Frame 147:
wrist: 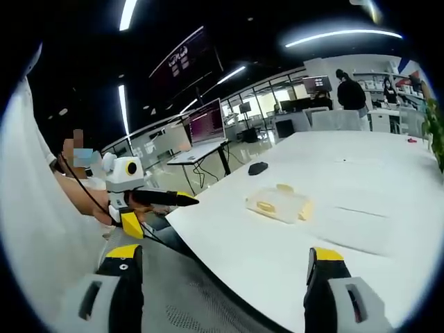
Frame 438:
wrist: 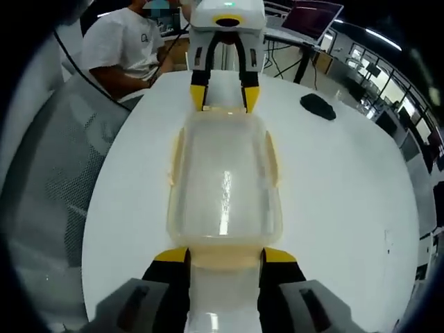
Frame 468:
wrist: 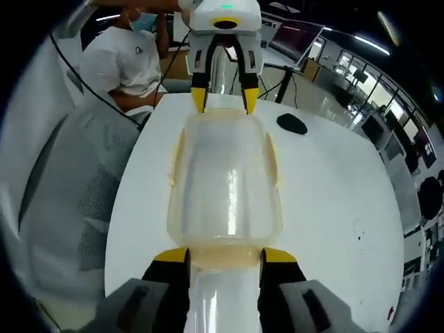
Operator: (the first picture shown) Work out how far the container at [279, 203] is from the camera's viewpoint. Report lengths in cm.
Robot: ~38.2 cm.
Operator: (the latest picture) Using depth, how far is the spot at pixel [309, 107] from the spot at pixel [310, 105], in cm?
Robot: ~13.1 cm.
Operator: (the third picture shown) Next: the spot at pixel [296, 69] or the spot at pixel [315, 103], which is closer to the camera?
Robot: The spot at pixel [296, 69].
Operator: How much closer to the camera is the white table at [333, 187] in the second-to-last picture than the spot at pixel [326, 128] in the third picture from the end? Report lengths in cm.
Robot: 73.4 cm.
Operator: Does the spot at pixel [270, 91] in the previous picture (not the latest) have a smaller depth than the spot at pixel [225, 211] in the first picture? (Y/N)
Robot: Y.
